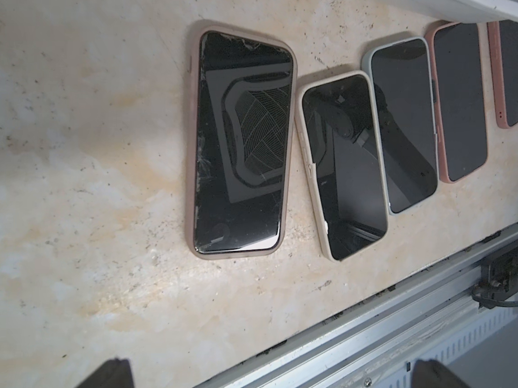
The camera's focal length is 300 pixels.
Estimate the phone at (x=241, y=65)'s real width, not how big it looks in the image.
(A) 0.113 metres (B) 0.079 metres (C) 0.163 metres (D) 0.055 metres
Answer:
(B) 0.079 metres
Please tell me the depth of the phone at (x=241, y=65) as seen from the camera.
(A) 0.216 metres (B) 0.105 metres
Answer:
(A) 0.216 metres
